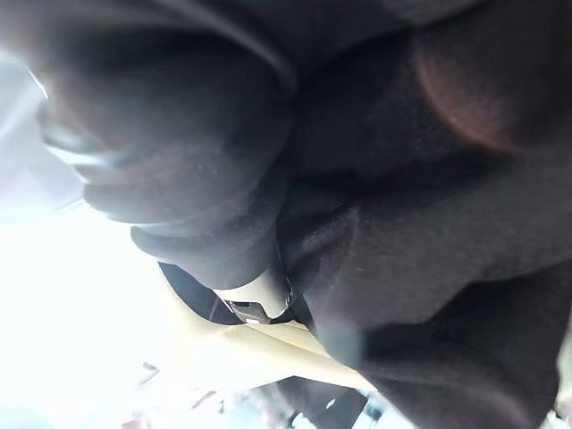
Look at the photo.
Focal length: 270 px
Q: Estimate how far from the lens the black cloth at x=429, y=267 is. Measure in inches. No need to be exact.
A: Approx. 3 in.
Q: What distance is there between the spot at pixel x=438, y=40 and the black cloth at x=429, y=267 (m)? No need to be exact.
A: Approx. 0.06 m.
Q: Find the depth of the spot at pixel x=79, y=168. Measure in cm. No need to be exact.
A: Approx. 7 cm.
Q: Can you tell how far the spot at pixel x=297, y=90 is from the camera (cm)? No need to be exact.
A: Approx. 5 cm.
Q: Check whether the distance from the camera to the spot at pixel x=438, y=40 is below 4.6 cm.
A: No.
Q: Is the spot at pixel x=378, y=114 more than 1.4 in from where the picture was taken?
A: Yes.
